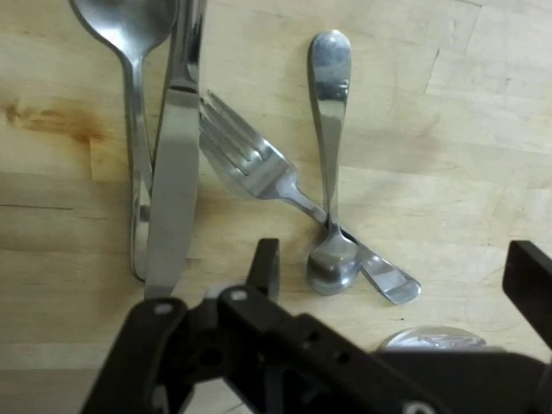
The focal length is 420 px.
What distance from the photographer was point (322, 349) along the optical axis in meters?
0.086

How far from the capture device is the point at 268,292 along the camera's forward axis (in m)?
0.127

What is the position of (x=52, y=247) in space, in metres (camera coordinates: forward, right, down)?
(0.240, -0.120, 0.022)

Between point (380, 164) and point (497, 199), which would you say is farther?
point (497, 199)

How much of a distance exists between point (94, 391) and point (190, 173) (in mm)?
145

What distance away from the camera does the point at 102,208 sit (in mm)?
231

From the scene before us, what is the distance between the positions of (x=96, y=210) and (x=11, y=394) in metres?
0.155

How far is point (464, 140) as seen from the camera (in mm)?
235

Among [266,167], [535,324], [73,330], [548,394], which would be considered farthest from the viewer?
[73,330]

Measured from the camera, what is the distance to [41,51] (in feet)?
0.628

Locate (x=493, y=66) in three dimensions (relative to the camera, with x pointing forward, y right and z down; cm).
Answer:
(21.5, 11.5, -7.4)

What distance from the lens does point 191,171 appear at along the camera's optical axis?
0.718 feet

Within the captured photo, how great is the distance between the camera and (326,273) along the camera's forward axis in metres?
0.264

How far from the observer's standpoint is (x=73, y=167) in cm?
21.9

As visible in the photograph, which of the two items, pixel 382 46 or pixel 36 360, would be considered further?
pixel 36 360

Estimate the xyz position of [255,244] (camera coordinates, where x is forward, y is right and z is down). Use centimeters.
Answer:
(25.4, -1.2, 2.2)

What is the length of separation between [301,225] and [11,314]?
0.175 m

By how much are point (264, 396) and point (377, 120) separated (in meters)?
0.164

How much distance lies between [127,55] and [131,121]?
31 mm

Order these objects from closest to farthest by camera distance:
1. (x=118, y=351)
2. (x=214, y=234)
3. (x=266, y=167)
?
1. (x=118, y=351)
2. (x=266, y=167)
3. (x=214, y=234)

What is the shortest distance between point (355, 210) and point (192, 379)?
0.519 ft

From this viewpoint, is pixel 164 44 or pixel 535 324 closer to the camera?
pixel 535 324

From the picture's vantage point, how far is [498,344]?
0.331 metres
